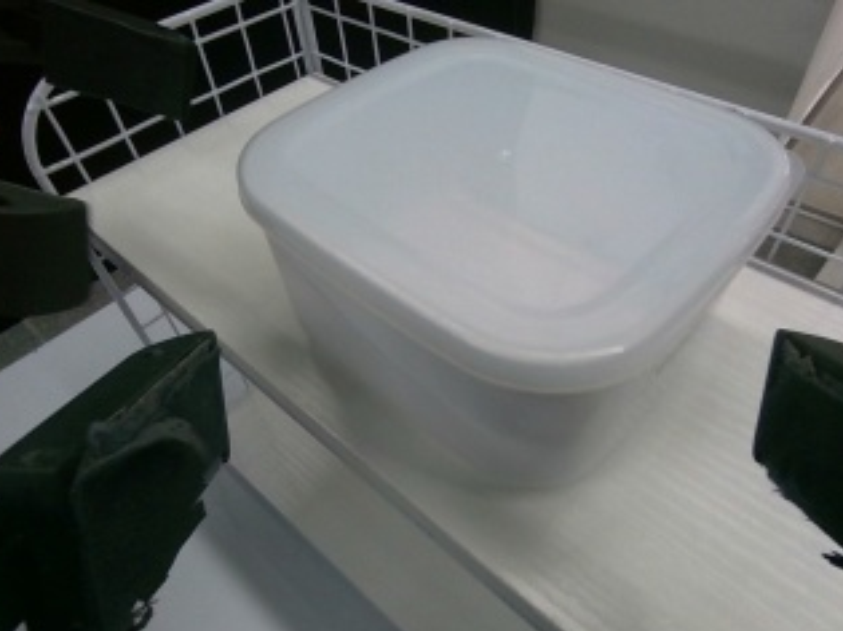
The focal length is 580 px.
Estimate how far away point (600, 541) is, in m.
0.149
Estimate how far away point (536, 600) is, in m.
0.140
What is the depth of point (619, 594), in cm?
14.0
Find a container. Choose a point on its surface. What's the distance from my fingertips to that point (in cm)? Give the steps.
Where the fingertips would meet: pixel (486, 354), depth ~ 11.2 cm
Container: pixel (515, 207), depth ~ 14.2 cm
Ahead = object depth - fingertip depth = 14.2 - 11.2 = 3.0 cm
Right of the fingertips ~ 0.9 cm
Down from the fingertips ~ -3.4 cm
Total distance = sqrt(ahead**2 + right**2 + down**2) = sqrt(3.0**2 + 0.9**2 + (-3.4)**2) = 4.6 cm
